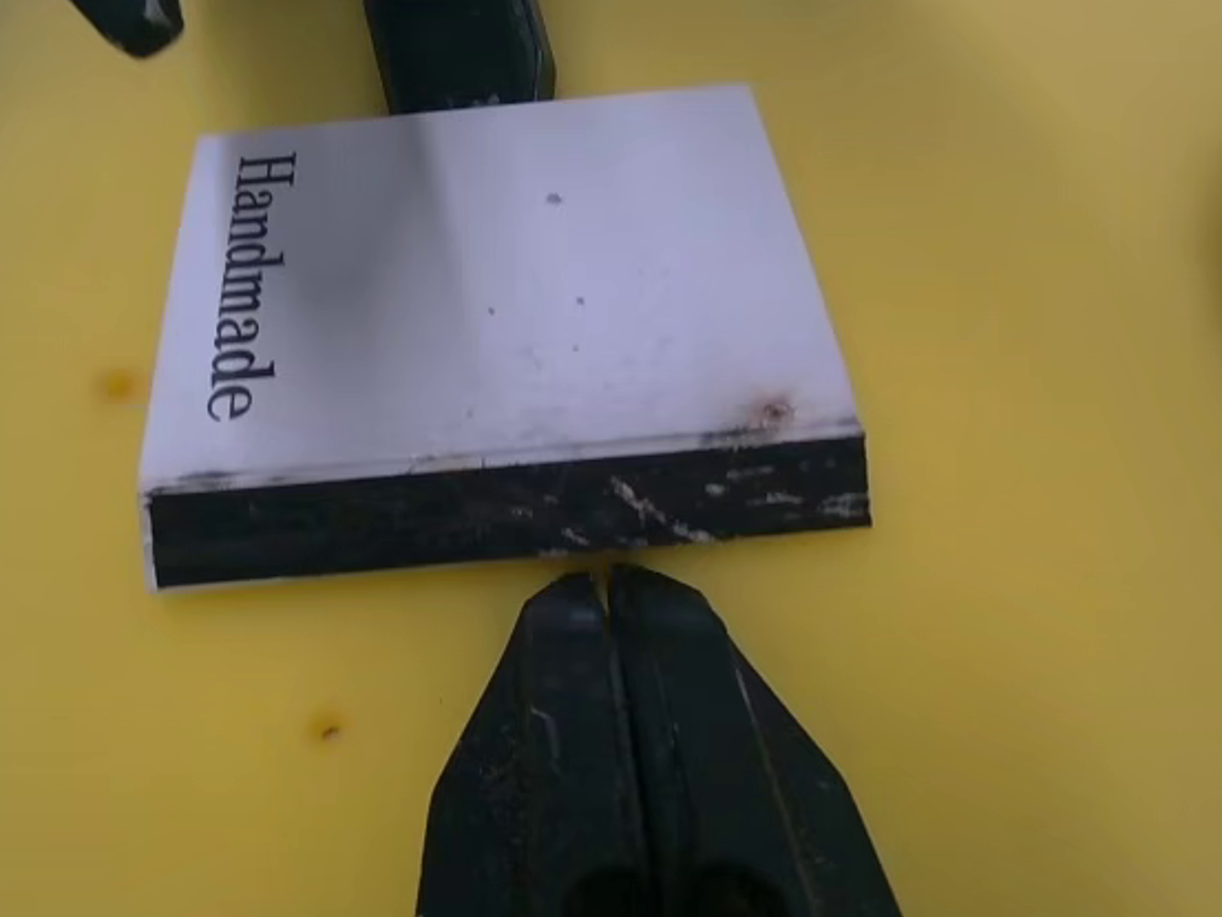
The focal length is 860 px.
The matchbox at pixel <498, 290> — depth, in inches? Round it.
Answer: 4 in.
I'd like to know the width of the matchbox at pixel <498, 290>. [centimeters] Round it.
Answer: 8 cm.
